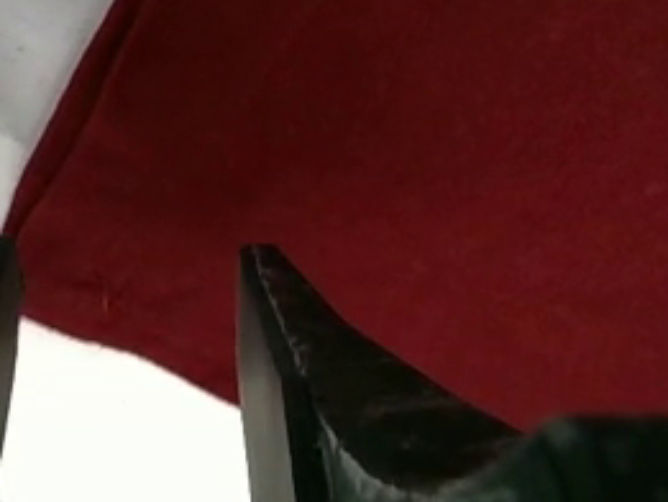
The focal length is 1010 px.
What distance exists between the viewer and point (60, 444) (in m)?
0.223

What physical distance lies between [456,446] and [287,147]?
0.254 ft

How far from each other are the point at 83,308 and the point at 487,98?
8.4 cm

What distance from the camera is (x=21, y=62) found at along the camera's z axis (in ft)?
0.469

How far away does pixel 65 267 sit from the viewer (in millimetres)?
174

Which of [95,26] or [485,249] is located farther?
[485,249]

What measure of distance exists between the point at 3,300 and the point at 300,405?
0.059 meters

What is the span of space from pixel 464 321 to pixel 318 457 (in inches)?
3.83

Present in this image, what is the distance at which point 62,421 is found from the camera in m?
0.215

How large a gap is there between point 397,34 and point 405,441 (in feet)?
0.222

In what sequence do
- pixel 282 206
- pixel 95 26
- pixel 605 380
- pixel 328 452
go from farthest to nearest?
pixel 605 380 → pixel 282 206 → pixel 95 26 → pixel 328 452

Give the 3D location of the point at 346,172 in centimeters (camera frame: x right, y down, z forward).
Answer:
(0.2, -1.2, 15.1)

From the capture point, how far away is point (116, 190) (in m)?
0.159

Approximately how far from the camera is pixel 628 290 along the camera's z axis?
16.2 cm

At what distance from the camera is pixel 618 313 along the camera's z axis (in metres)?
0.166

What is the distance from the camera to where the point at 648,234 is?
15.3 centimetres

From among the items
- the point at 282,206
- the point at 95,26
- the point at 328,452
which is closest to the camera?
the point at 328,452

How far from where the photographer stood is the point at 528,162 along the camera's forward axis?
145 millimetres

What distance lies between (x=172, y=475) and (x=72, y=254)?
0.238 ft

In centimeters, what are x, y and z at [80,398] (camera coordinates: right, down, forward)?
(-5.3, 3.1, 20.7)

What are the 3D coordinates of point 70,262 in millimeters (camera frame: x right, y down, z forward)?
(-46, 2, 172)

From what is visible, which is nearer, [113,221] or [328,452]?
[328,452]
